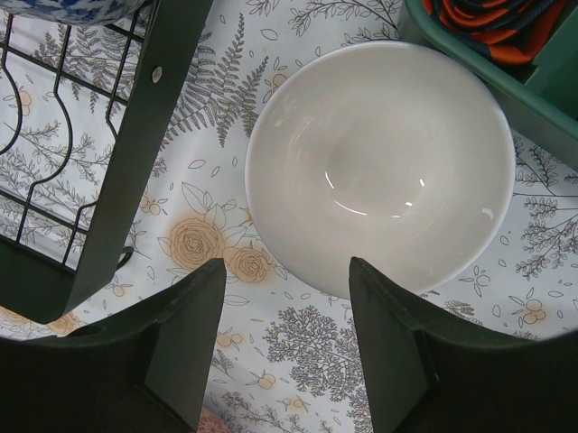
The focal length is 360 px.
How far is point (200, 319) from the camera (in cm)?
10.8
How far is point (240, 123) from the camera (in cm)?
22.3
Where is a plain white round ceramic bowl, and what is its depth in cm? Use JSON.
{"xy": [380, 157], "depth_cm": 21.6}
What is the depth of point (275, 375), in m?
0.271
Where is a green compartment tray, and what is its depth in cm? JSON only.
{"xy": [418, 24], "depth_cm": 12.2}
